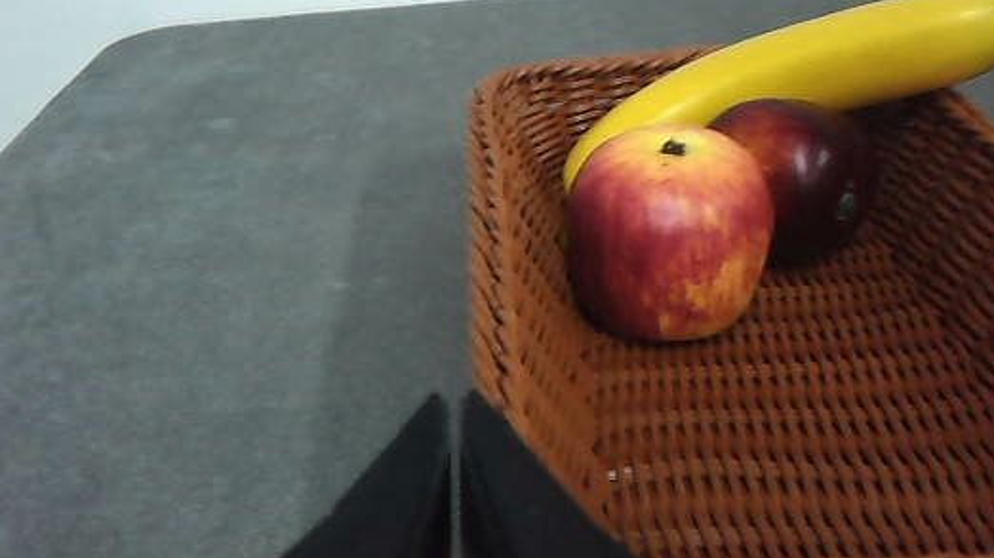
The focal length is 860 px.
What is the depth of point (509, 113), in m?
0.395
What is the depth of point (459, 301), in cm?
35.9
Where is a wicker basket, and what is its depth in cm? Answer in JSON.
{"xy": [829, 467], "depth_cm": 26.0}
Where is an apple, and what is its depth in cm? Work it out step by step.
Position in the image: (667, 210)
Endpoints: (669, 124), (669, 339)
Size in the image = 339 - 124 = 215 px
Actual size ≈ 7.4 cm
Distance from the camera = focal length · actual size / size in the image = 860 · 7.4 / 215 = 29.6 cm
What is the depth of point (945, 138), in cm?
33.2
